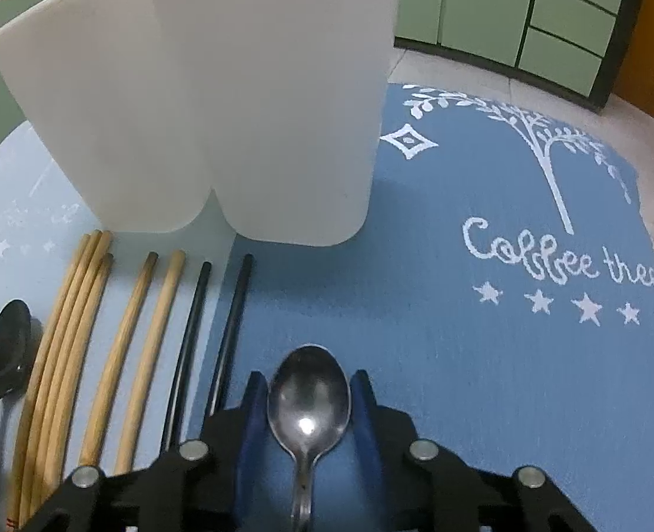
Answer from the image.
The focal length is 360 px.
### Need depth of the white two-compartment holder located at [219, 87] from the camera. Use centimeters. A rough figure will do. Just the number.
9

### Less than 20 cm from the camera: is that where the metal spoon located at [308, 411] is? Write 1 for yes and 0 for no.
1

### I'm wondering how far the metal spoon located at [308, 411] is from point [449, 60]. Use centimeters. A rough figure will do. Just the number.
172

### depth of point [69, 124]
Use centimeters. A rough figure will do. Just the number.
10

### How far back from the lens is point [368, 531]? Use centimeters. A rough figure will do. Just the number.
9

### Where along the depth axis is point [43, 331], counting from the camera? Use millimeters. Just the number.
134

